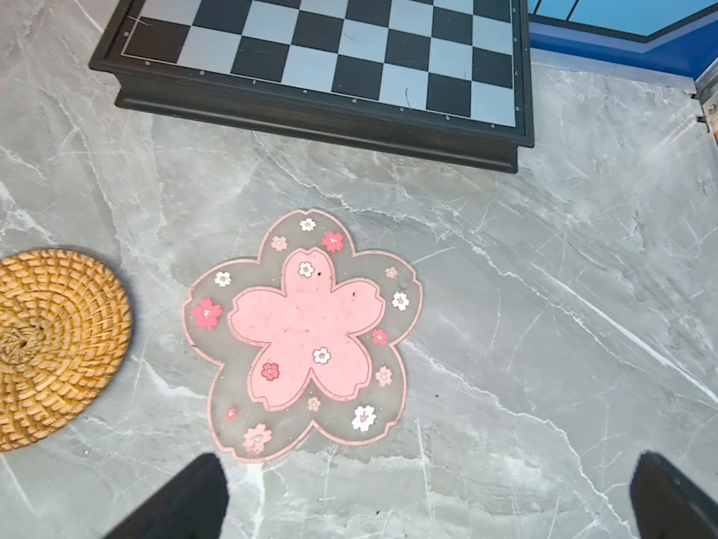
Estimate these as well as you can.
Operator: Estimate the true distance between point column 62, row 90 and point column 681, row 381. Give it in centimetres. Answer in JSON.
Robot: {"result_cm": 50.3}
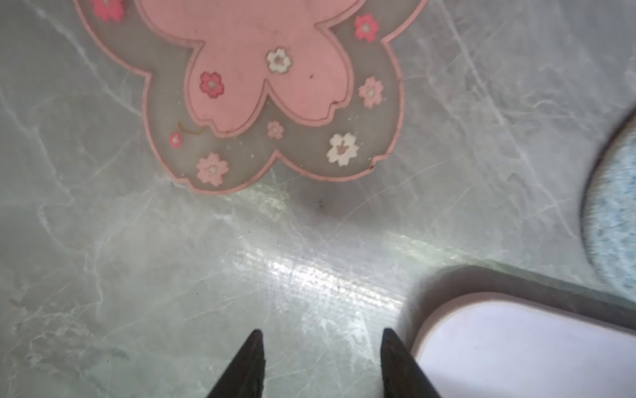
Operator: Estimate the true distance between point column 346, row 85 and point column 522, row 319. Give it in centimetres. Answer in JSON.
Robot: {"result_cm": 14.2}
